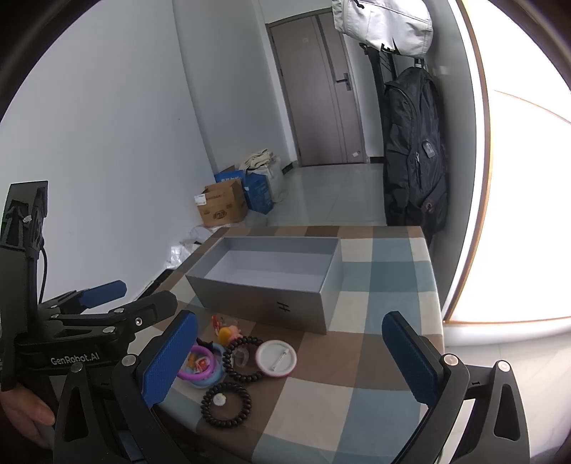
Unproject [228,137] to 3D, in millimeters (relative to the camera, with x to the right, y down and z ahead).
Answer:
(-494, -879, 1538)

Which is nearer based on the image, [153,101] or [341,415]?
[341,415]

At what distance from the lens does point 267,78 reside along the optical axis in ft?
6.28

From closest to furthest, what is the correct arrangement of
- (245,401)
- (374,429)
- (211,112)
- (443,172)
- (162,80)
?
(374,429) < (245,401) < (443,172) < (162,80) < (211,112)

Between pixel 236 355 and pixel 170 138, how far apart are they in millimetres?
1295

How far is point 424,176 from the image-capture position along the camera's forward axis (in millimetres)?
409

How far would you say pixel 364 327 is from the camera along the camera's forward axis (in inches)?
8.54

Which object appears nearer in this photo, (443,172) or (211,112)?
(443,172)

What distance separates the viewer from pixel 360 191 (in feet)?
5.40

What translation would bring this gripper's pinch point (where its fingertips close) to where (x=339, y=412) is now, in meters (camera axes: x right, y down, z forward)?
(0.040, 0.102, 0.016)

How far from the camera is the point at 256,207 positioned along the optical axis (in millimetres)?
1479

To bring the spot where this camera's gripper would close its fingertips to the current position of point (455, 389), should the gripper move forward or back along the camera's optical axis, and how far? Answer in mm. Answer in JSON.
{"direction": "back", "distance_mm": 85}

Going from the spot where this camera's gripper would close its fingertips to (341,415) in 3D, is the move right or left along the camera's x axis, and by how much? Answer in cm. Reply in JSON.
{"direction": "right", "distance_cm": 4.1}

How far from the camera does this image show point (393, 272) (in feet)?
0.90

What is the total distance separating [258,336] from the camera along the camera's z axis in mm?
237

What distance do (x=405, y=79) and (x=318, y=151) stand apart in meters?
2.24

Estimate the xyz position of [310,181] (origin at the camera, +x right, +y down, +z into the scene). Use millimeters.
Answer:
(187, -643, 2065)

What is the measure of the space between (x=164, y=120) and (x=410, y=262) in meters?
1.36

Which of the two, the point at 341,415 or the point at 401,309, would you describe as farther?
the point at 401,309

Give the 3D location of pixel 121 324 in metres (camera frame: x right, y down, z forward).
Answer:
(-0.092, 0.042, 0.087)

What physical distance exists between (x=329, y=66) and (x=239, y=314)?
2590 millimetres

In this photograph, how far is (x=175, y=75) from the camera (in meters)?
0.92

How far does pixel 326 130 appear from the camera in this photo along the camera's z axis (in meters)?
2.26

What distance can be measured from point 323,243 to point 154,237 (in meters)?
1.09

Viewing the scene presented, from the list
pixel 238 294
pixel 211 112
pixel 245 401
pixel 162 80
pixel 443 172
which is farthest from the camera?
pixel 211 112

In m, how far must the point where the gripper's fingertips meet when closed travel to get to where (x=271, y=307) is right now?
0.10

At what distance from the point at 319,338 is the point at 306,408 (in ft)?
0.26
